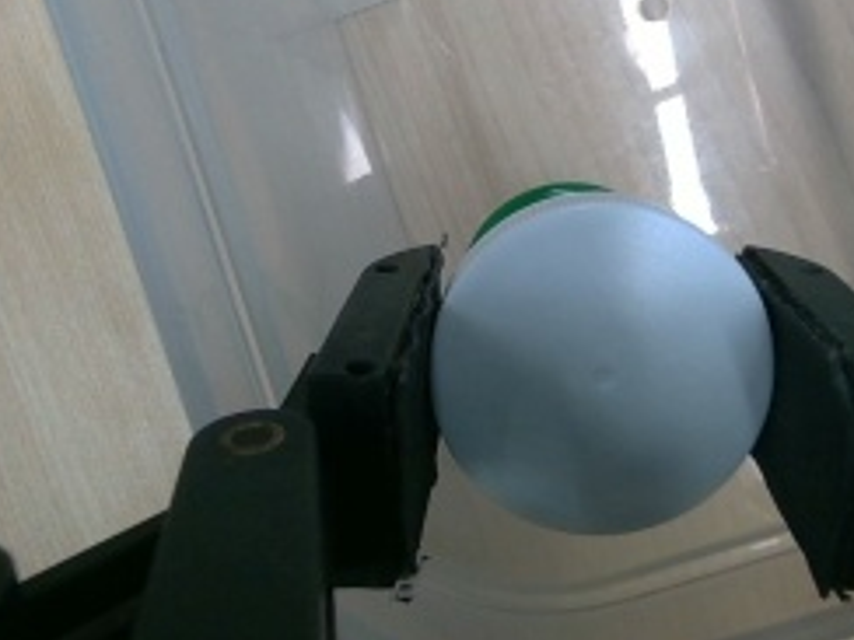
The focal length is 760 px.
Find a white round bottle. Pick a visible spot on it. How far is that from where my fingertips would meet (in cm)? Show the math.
Where the fingertips would meet: at (583, 302), depth ≈ 11.2 cm
White round bottle: at (589, 365), depth ≈ 8.5 cm
Forward = object depth − fingertip depth = 8.5 − 11.2 = -2.7 cm
Right of the fingertips ≈ -0.2 cm
Down from the fingertips ≈ 0.5 cm
Total distance = √(forward² + right² + down²) = √((-2.7)² + (-0.2)² + 0.5²) = 2.8 cm
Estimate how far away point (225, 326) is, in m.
0.176
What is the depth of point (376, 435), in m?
0.072
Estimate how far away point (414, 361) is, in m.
0.081
